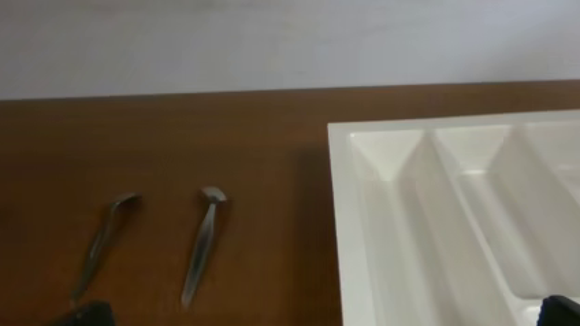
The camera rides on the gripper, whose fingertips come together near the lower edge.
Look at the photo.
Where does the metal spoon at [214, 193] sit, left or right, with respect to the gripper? Left
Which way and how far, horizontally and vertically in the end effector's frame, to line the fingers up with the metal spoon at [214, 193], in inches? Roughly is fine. Left: 4 inches; down: 5 inches
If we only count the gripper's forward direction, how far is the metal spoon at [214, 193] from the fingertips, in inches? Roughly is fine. 12 inches
